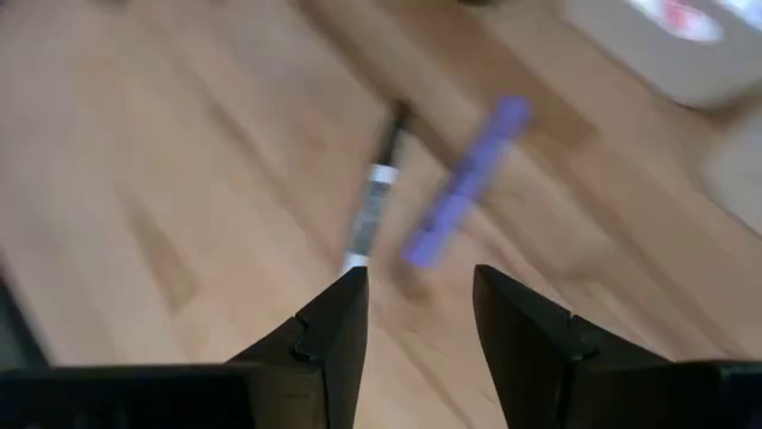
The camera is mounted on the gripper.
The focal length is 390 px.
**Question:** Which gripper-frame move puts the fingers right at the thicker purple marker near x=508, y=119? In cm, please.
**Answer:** Right: 6.3cm, then up: 2.8cm, then forward: 14.5cm.

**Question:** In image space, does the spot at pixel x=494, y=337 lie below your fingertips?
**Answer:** Yes.

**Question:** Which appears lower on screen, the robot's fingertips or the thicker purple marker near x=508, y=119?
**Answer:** The robot's fingertips.

